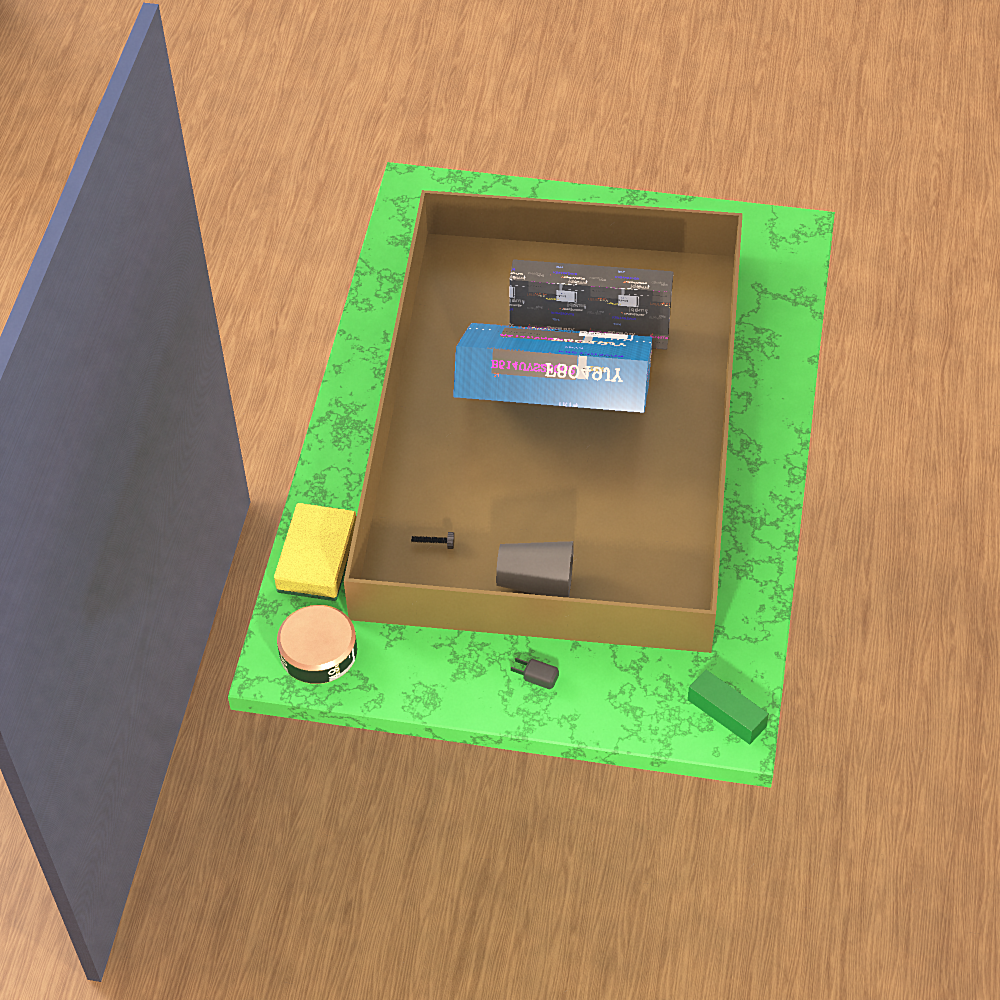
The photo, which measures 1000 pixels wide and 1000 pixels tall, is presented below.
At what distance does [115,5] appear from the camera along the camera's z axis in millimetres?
4189

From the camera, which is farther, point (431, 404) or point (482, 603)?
point (431, 404)

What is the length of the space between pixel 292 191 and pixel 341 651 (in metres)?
1.806

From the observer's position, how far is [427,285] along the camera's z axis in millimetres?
2589

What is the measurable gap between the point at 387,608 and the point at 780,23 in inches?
88.65

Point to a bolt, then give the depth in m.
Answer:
(436, 540), 2.335 m

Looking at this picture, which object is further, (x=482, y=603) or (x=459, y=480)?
(x=459, y=480)

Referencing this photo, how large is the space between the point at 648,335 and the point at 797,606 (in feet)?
2.974

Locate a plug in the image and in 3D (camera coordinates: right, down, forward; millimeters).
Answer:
(538, 673), at (41, 186, 2220)

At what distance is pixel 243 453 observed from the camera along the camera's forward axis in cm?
348.1

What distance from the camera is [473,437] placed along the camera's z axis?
2439 mm

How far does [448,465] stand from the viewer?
7.922 feet

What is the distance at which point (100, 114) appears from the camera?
97.44 inches

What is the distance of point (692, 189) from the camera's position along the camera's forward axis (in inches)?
151.34

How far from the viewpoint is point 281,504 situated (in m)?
3.414

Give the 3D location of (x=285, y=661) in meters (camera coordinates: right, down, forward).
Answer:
(-0.230, 0.173, 2.225)

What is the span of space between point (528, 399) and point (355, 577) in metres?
0.286

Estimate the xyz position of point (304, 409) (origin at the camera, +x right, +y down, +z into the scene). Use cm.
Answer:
(-33.4, -15.5, 353.7)

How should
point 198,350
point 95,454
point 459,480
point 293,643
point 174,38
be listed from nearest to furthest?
point 293,643 < point 459,480 < point 95,454 < point 198,350 < point 174,38
